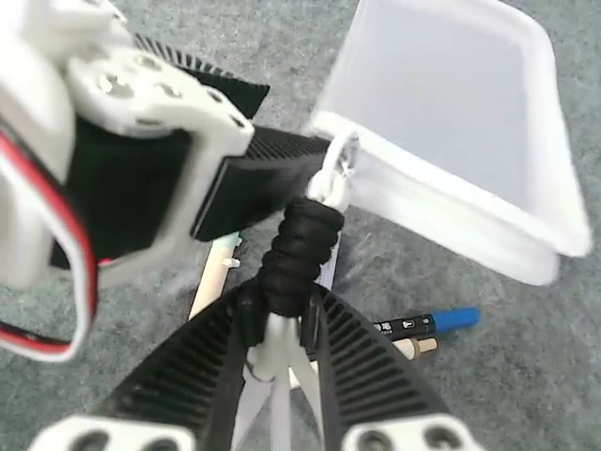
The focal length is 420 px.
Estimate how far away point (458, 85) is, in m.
0.27
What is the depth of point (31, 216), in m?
0.07
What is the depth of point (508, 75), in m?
0.28
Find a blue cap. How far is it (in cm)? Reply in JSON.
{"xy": [466, 317], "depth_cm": 22.6}
